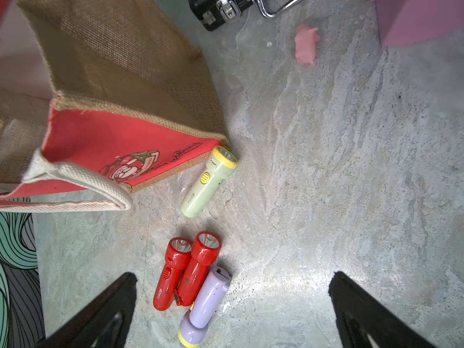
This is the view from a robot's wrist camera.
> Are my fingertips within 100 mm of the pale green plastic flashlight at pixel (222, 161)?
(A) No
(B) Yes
A
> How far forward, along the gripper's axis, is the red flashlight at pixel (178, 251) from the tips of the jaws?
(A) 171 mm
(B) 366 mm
A
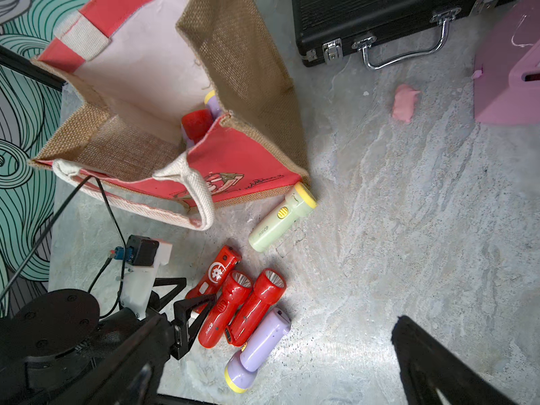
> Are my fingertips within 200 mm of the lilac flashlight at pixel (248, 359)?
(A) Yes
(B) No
B
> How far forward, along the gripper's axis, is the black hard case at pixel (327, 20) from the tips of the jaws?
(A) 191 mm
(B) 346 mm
B
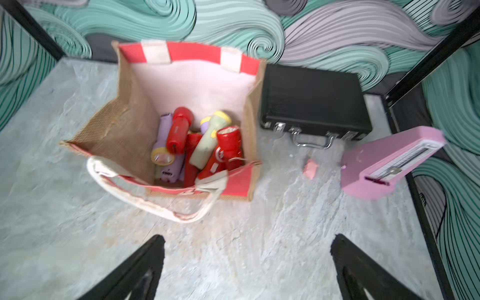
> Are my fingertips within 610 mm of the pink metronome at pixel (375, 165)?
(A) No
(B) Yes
B
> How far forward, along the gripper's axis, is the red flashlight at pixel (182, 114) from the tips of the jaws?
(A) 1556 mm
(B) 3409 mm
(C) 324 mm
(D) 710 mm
C
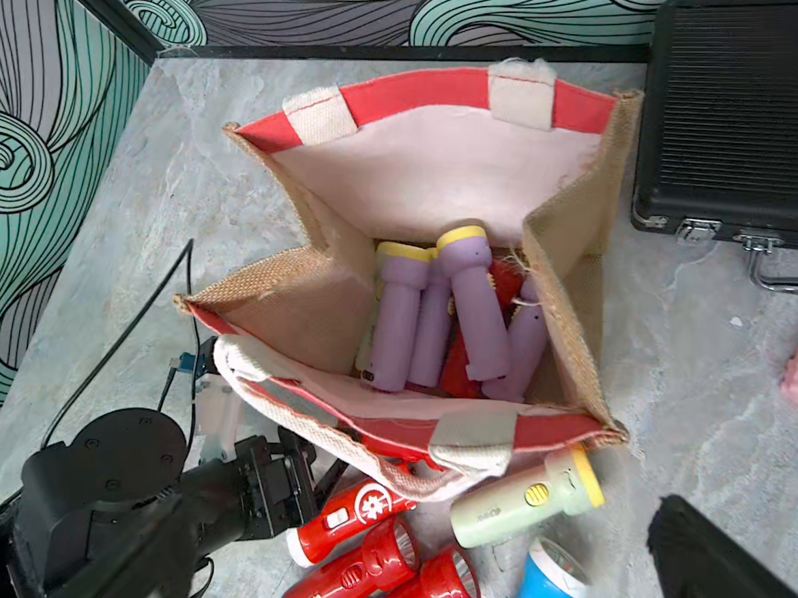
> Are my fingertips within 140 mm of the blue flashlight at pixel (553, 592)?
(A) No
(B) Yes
A
